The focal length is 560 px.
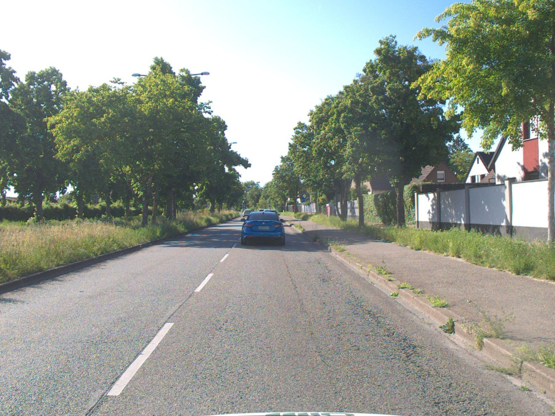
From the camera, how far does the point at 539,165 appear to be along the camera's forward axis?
1002 inches

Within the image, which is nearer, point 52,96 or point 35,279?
point 35,279

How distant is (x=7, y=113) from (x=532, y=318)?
149 feet

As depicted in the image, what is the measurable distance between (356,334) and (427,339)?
2.91 ft

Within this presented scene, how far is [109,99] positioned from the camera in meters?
30.0

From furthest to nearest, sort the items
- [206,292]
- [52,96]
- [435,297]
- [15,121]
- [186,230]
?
[52,96] > [15,121] > [186,230] > [206,292] > [435,297]

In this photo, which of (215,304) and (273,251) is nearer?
(215,304)

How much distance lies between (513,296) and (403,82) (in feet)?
60.9

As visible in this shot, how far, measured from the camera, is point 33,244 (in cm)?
1447

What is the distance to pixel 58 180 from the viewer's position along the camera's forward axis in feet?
177

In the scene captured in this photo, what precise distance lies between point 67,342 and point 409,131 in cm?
2104

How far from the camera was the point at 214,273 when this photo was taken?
14.1 metres

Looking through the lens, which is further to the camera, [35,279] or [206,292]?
[35,279]

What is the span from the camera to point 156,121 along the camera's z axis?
30074 mm

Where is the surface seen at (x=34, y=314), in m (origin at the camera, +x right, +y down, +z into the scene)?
(-3.72, 1.55, 8.58)

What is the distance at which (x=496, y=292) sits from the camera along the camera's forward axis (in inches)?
363

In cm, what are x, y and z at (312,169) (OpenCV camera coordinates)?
(285, -305, 4610)

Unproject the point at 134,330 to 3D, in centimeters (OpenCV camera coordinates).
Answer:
(-183, 150, 722)

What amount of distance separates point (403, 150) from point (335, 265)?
11.3 meters

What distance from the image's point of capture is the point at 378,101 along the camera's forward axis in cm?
2465

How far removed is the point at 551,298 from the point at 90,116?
2697cm

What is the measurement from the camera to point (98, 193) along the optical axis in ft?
223

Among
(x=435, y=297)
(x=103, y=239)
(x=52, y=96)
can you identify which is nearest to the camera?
(x=435, y=297)
